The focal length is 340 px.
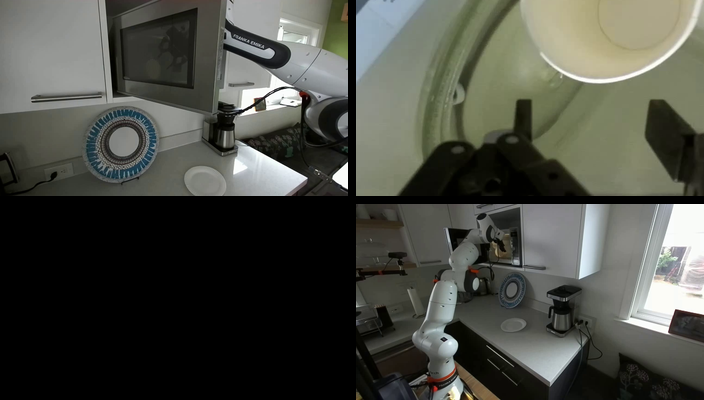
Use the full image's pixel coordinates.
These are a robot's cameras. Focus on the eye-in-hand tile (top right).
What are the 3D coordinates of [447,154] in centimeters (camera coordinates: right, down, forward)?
(-2.7, 1.9, 11.2)

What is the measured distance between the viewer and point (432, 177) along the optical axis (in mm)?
102

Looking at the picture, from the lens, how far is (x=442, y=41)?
174 millimetres

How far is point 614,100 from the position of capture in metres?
0.432

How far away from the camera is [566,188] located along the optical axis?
9.1 centimetres

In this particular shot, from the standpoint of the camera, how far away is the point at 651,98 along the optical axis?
16.44 inches

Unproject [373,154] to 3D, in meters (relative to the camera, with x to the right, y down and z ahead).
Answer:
(-0.085, 0.030, 0.183)

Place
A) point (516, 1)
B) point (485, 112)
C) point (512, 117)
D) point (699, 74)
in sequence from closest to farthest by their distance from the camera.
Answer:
point (516, 1) → point (485, 112) → point (512, 117) → point (699, 74)

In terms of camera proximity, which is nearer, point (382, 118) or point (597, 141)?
point (382, 118)

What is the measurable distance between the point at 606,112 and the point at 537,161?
13.33 inches

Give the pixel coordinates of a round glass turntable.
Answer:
(434,119)

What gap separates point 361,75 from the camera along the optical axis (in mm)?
152

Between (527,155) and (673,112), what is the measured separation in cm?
7.2

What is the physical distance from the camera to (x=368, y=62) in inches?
6.00

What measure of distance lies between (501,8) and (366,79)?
8.0cm

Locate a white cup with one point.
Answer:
(639, 8)

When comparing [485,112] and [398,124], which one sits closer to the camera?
[398,124]

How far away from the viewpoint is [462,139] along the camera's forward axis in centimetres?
23.3
